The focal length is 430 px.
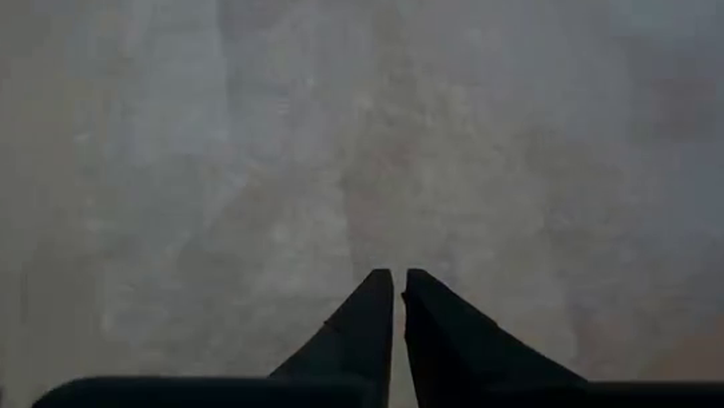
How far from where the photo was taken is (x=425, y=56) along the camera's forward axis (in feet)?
0.696

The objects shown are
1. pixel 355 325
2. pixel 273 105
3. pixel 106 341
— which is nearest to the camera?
pixel 355 325

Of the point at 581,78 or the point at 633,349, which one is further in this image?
the point at 581,78

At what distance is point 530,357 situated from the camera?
6.3cm

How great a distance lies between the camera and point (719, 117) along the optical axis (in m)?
0.218

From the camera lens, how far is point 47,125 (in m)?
0.186

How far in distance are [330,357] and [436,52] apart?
7.24 inches

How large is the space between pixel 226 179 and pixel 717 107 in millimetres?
242

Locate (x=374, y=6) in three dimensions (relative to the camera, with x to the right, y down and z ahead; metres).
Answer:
(0.006, -0.098, 0.218)

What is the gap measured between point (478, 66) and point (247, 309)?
15.6cm

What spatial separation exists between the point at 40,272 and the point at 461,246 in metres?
0.172

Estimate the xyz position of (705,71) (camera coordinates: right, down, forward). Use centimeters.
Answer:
(17.6, -6.8, 22.5)

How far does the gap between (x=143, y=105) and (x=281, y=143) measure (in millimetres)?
64

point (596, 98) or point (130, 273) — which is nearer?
point (130, 273)

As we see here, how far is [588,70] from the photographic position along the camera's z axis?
21.9cm

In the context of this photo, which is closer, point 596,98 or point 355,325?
point 355,325

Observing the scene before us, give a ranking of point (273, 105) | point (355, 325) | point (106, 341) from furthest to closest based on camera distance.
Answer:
point (273, 105) → point (106, 341) → point (355, 325)

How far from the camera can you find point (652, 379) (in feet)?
0.585

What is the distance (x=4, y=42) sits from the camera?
0.639 feet

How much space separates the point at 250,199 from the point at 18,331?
10.1cm

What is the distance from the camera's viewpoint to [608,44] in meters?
0.224

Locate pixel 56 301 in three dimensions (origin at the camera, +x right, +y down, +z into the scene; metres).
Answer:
(-0.120, 0.038, 0.166)

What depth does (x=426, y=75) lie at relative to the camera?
0.209m
